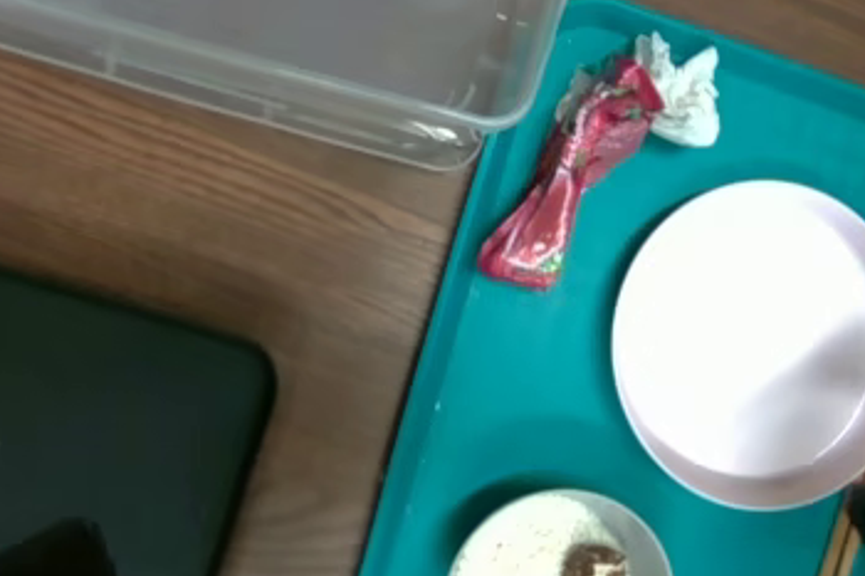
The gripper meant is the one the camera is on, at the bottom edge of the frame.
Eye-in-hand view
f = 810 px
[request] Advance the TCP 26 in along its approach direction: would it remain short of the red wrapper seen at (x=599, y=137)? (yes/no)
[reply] No
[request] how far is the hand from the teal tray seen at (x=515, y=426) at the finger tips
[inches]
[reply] 14.2
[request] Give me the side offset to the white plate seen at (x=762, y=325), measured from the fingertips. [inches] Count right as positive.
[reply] +6.1
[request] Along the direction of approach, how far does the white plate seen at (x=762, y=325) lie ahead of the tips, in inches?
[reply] 13.6
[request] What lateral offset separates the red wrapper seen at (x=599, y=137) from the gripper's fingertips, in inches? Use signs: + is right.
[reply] +2.1
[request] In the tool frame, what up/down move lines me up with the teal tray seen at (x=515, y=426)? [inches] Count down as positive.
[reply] +7.9
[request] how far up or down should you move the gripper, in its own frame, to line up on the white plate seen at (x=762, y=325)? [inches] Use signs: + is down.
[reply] +6.3
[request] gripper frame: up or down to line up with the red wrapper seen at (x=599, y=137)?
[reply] down
